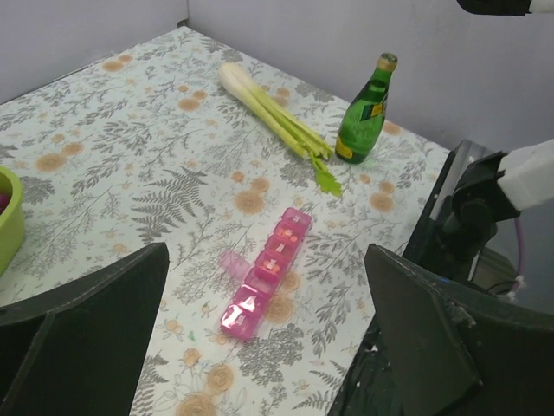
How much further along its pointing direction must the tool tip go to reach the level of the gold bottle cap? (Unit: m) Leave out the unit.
0.395
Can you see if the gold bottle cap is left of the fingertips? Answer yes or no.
no
